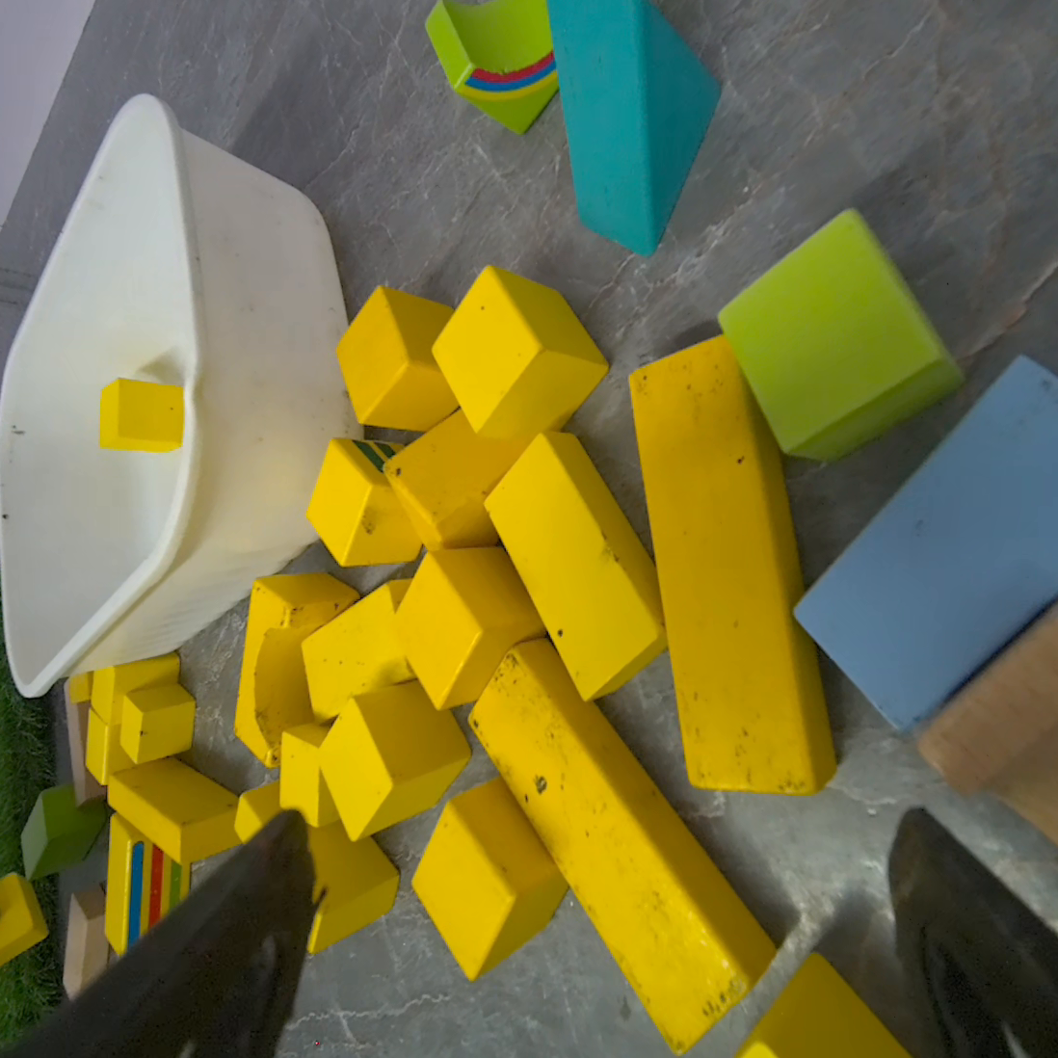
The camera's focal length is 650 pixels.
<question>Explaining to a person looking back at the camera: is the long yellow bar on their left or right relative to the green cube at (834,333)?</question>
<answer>Right</answer>
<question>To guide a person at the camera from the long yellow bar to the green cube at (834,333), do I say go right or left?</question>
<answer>Right</answer>
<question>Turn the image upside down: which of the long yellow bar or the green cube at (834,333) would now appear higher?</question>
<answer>The long yellow bar</answer>
